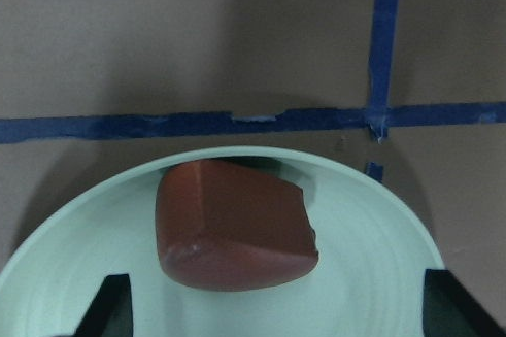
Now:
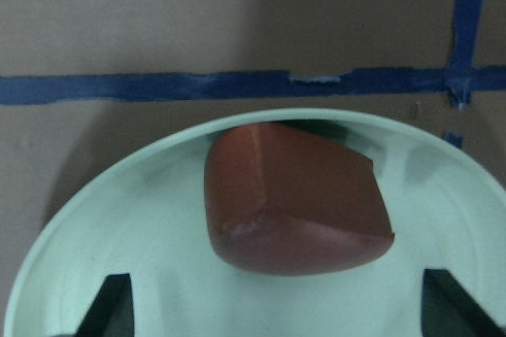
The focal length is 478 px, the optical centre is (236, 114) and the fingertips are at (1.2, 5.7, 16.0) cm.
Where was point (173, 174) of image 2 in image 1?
[129, 204]
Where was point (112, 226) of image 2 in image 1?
[75, 250]
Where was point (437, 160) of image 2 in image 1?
[359, 188]
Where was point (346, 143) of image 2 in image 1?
[280, 174]
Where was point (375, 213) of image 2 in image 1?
[302, 235]
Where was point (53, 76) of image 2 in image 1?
[22, 119]
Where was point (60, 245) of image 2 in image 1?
[28, 269]
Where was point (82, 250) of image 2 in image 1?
[48, 274]
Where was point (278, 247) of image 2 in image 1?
[216, 266]
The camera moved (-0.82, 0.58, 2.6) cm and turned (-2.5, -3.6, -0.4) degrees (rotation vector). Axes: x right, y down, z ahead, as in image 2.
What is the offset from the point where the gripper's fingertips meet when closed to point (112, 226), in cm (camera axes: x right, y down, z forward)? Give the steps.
Same point in image 1: (75, 250)
Lens distortion: small
Without the rotation = (75, 250) rotated by (2.5, 3.6, 0.4) degrees = (109, 224)
Parallax in x = 109 − 112 = -3 px, too small to triangulate
Estimated depth ≈ 17.1 cm
Right of the camera = (x − centre x) × depth ÷ focal length = (112 − 236) × 17.1 ÷ 478 = -4.4 cm
Down from the camera = (y − centre y) × depth ÷ focal length = (226 − 114) × 17.1 ÷ 478 = 4.0 cm
From the fingertips = (right, down, depth) − fingertips = (-4.4, 4.0, 17.1) − (1.2, 5.7, 16.0) = (-5.6, -1.7, 1.1) cm
Would the fingertips close on that exact spot? no
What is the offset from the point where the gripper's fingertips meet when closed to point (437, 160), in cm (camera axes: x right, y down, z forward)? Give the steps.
Same point in image 1: (359, 188)
Lens distortion: small
Without the rotation = (359, 188) rotated by (2.5, 3.6, 0.4) degrees = (390, 169)
Parallax in x = 390 − 437 = -47 px
Pixels from centre = 390 − 236 = 154 px
Depth = (focal length × move right − pixels from centre × move ahead) ÷ parallax = (478 × (-0.82) − 154 × 2.6) ÷ (-47) = (-391.96 − 400.4) ÷ (-47) = -792.36 ÷ (-47) = 16.9 cm
Right of the camera = (x − centre x) × depth ÷ focal length = (437 − 236) × 16.9 ÷ 478 = 7.1 cm
Down from the camera = (y − centre y) × depth ÷ focal length = (160 − 114) × 16.9 ÷ 478 = 1.6 cm
From the fingertips = (right, down, depth) − fingertips = (7.1, 1.6, 16.9) − (1.2, 5.7, 16.0) = (5.9, -4.1, 0.9) cm
Would the fingertips close on that exact spot? no
